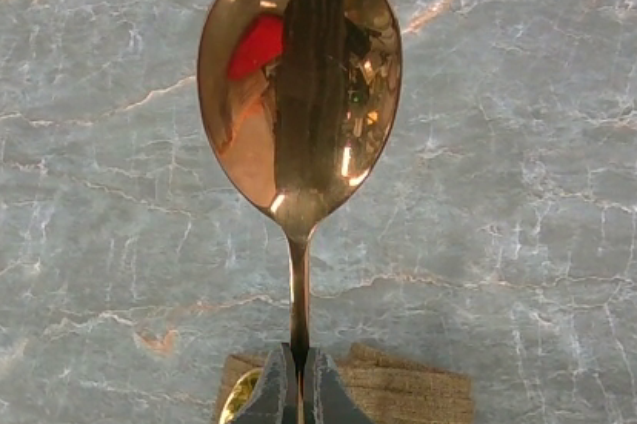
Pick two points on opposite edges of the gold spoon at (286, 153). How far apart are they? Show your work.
Physical size ≈ 3.6 cm
Opposite edges: (204, 124), (362, 181)
Size in pixels = √((362 - 204)² + (181 - 124)²) = 168 px
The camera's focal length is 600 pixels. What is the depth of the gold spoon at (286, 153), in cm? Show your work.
Distance from the camera = focal length × physical size / size in pixels = 600 × 3.6 / 168 = 12.9 cm
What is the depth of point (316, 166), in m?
0.129
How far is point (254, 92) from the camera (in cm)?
12.6
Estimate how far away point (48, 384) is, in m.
0.272
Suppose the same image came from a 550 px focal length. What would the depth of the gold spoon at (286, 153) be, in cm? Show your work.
Distance from the camera = focal length × physical size / size in pixels = 550 × 3.6 / 168 = 11.8 cm
